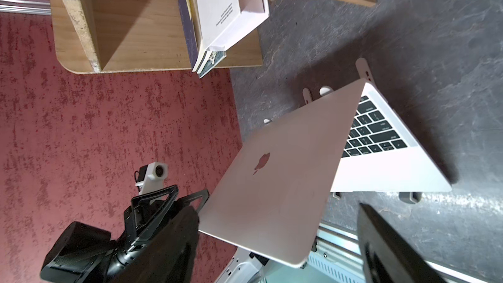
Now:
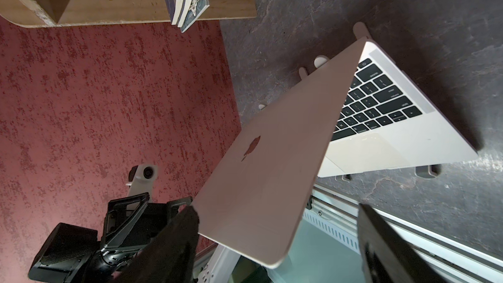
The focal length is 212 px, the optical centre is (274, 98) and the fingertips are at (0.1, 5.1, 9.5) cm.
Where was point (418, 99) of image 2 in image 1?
[403, 133]
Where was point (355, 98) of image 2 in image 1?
[353, 126]
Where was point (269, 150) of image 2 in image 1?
[280, 166]
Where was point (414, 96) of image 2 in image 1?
[400, 130]
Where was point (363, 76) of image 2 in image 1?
[360, 109]
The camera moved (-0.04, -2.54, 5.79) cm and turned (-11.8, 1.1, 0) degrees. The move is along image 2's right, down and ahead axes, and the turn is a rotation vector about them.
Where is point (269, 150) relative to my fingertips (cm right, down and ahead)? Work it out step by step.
Match in image 1: (280, 166)
Lens distortion: small
Without the rotation = (280, 166) rotated by (11.8, -1.1, 0) degrees = (276, 120)
Parallax in y = 120 − 150 = -30 px
Pixels from centre = 120 − 98 = 22 px
Depth = (focal length × move down − pixels from centre × move ahead) / parallax = (212 × (-2.54) − 22 × 5.79) / (-30) = (-538.48 − 127.38) / (-30) = -665.86 / (-30) = 22.2 cm
Right of the camera ≈ -0.5 cm
Down from the camera ≈ 5.1 cm
From the fingertips = (right, down, depth) − fingertips = (-0.5, 5.1, 22.2) − (0.1, 5.1, 9.5) = (-0.6, 0.0, 12.7) cm
Would the fingertips close on that exact spot? no
